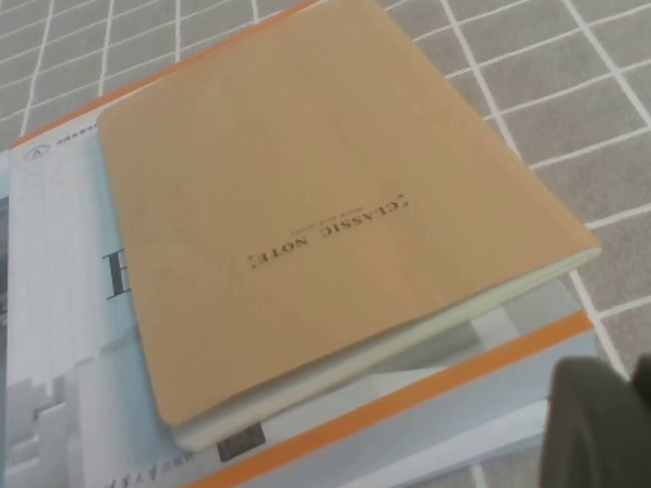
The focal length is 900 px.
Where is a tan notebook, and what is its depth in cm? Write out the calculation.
Location: (321, 210)
Endpoints: (132, 288), (479, 118)
Size in the image = √((479 - 132)² + (288 - 118)²) = 386 px
Real size ≈ 14.5 cm
Depth = focal length × real size / size in the image = 900 × 14.5 / 386 = 33.8 cm
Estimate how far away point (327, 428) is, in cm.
27.4
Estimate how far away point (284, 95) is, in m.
0.402
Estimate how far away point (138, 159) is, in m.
0.408
